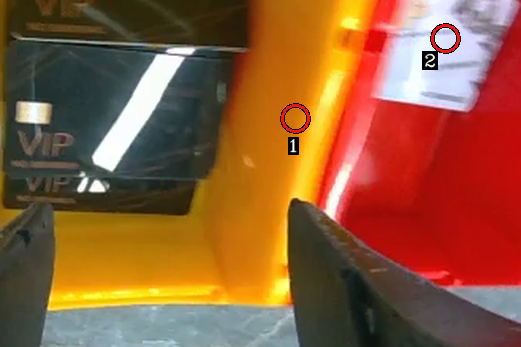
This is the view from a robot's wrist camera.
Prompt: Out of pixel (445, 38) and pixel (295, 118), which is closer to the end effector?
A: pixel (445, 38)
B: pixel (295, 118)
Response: B

